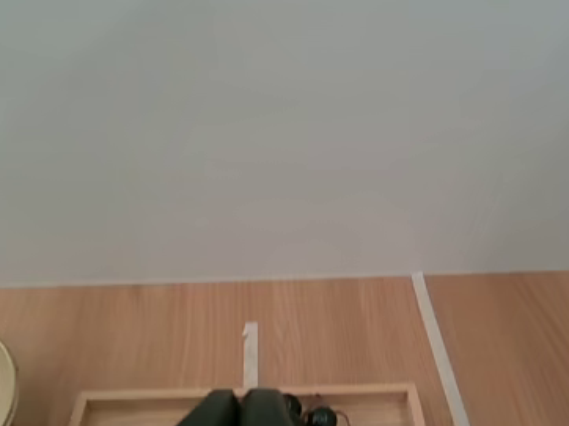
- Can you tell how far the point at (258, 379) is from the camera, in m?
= 0.553
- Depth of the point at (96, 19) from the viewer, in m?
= 0.460
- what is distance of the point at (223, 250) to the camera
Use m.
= 0.570
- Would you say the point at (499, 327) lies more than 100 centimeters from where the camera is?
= No
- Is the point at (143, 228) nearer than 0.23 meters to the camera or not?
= No
